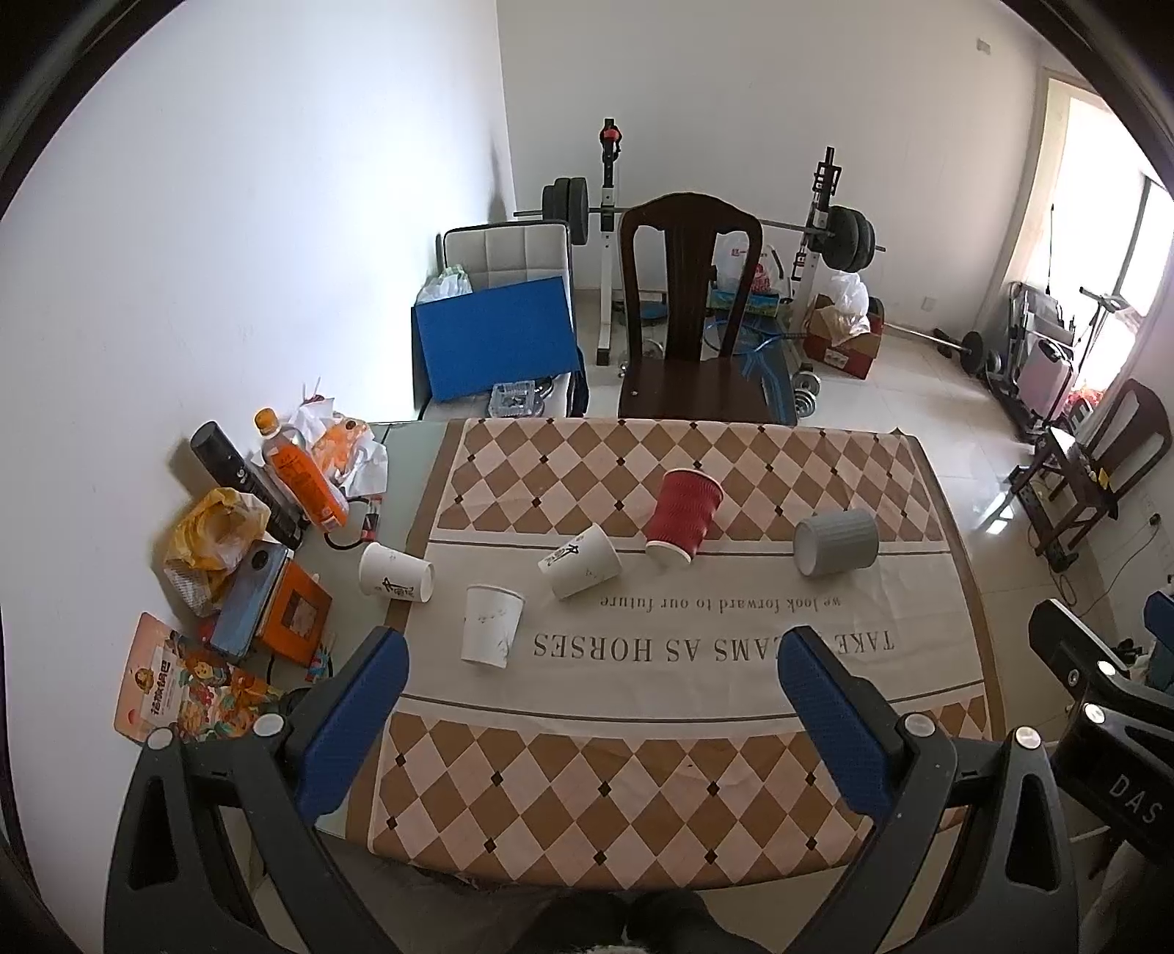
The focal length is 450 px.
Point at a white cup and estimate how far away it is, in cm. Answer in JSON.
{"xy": [580, 561], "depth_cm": 54.2}
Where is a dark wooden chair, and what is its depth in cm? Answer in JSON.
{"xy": [690, 345], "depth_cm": 137.0}
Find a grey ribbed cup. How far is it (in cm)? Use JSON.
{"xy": [836, 542], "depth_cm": 52.2}
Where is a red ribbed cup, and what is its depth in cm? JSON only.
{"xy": [682, 517], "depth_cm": 56.6}
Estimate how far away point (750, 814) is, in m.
0.396
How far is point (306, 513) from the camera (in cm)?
59.6
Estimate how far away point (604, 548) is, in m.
0.544
